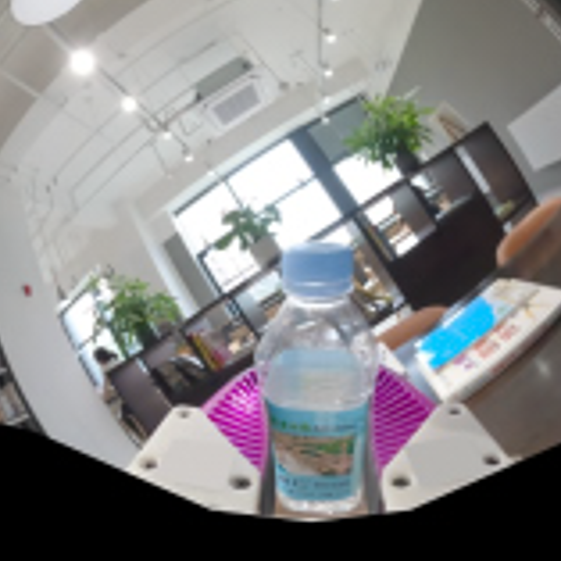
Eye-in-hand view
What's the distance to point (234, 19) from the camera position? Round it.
2.7 m

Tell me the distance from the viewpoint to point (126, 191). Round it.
5.4 m

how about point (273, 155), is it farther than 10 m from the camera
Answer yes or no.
no

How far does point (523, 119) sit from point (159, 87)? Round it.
4.6 m

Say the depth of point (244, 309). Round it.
1.7 m

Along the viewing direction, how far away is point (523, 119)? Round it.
2.4 m

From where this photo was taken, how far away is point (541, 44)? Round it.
1.5 m

